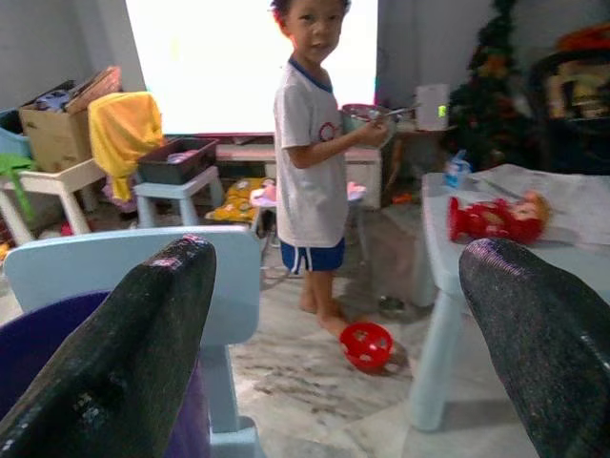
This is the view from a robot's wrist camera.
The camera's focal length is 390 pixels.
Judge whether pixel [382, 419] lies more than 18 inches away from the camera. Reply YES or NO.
YES.
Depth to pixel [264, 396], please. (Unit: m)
Roughly 1.031 metres.
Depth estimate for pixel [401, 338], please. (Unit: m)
It's about 1.167 metres away.
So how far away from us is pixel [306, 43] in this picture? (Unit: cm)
Around 86.3 centimetres.
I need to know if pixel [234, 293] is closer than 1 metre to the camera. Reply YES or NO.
YES.
